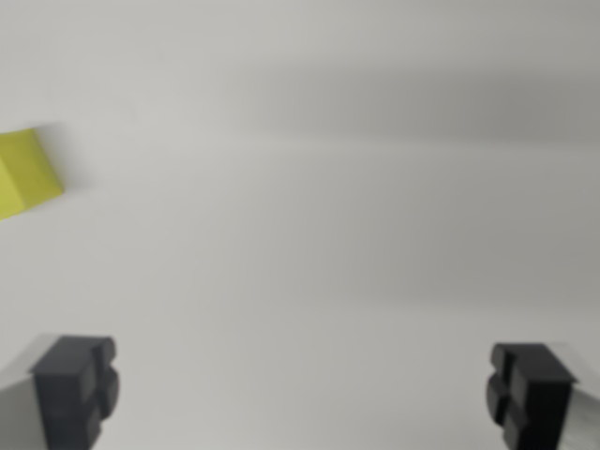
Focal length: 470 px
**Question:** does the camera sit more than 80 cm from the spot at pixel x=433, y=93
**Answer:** No

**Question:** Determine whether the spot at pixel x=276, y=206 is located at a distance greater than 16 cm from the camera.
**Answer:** Yes

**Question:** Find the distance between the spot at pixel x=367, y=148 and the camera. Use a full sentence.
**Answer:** In this image, the depth of the spot at pixel x=367, y=148 is roughly 35.9 cm.

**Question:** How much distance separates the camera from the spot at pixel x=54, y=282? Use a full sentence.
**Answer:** The spot at pixel x=54, y=282 has a depth from the camera of 39.1 cm.

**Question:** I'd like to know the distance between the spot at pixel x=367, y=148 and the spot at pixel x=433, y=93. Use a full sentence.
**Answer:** The vector from the spot at pixel x=367, y=148 to the spot at pixel x=433, y=93 has a length of 6.2 cm.

